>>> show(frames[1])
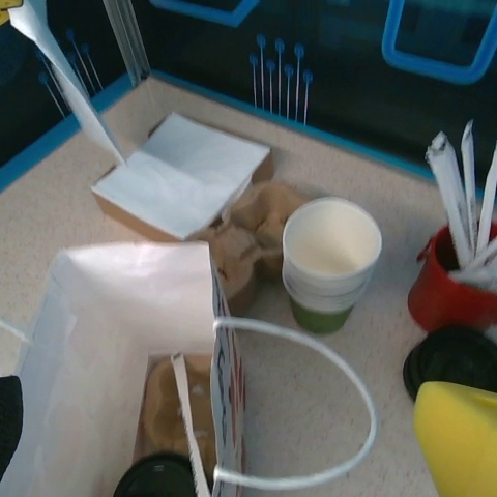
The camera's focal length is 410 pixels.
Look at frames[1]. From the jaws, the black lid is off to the right as seen in the photo.
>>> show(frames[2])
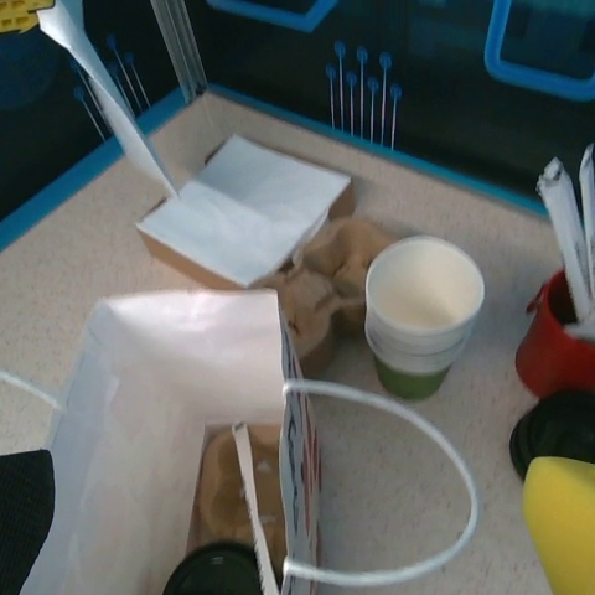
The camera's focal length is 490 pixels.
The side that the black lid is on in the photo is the right.
